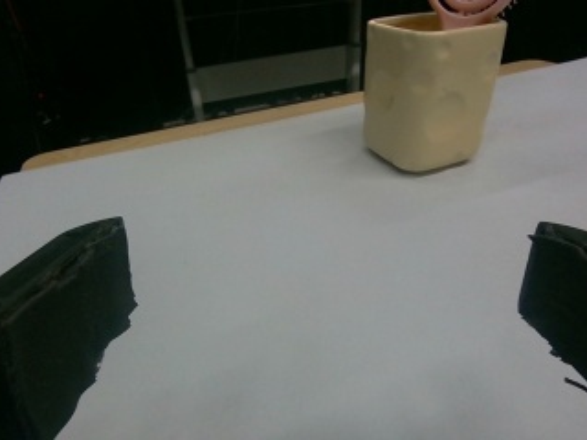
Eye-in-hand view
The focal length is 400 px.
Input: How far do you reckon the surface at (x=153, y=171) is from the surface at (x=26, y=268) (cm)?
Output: About 31.6 centimeters.
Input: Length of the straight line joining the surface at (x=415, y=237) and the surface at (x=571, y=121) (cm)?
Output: About 27.4 centimeters.
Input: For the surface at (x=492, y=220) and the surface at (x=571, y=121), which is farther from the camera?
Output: The surface at (x=571, y=121).
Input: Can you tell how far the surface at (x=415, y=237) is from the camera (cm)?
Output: About 26.5 centimeters.
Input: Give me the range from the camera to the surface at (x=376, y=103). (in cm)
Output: About 33.2 centimeters.
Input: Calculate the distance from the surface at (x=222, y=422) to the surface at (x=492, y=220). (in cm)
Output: About 21.7 centimeters.
